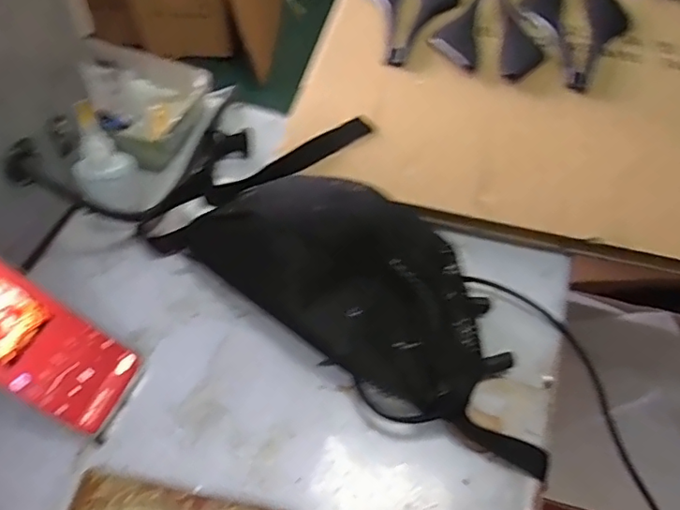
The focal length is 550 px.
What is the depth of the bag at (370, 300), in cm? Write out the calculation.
Edge pixels: (170, 192), (548, 469)
Actual size ≈ 38.1 cm
Size in pixels = √((548 − 170)² + (469 − 192)²) = 469 px
Distance = focal length × actual size / size in pixels = 550 × 38.1 / 469 = 44.7 cm
